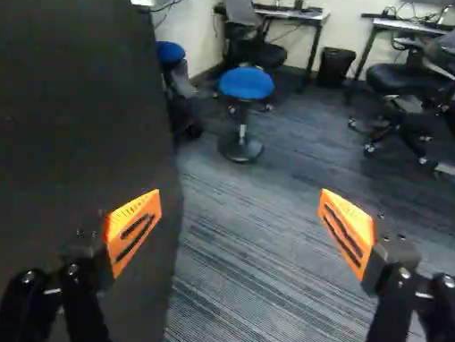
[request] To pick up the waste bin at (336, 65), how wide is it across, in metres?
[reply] 0.327 metres
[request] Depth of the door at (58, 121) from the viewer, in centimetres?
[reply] 31.2 centimetres
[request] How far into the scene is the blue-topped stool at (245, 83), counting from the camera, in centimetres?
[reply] 123.2 centimetres
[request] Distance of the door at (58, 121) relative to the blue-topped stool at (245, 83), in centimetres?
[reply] 102.8 centimetres
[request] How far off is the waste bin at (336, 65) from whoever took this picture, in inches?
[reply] 97.1 inches
